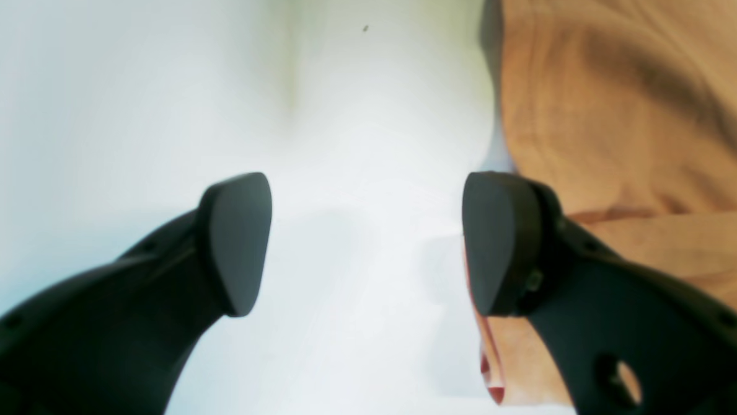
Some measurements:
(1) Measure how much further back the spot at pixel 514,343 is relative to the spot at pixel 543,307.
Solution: 78mm
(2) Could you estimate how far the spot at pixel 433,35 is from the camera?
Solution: 161mm
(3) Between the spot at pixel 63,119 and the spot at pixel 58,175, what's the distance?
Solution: 26mm
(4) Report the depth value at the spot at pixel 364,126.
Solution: 162mm
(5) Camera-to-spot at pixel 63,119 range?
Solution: 159mm
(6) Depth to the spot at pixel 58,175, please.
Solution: 160mm
